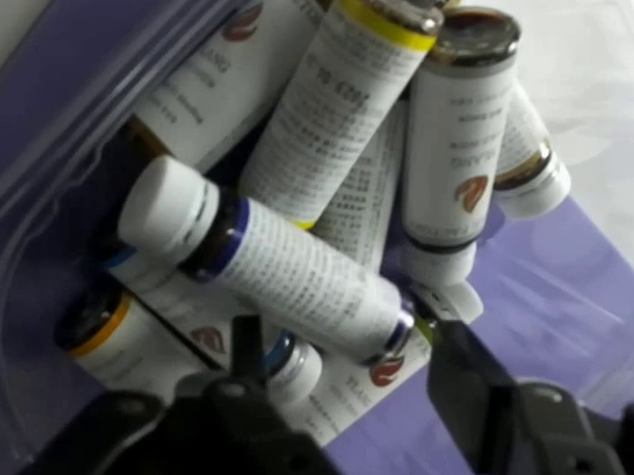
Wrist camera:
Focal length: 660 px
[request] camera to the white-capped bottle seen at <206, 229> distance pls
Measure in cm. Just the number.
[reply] 14.5
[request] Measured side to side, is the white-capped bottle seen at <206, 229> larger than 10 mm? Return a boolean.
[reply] True
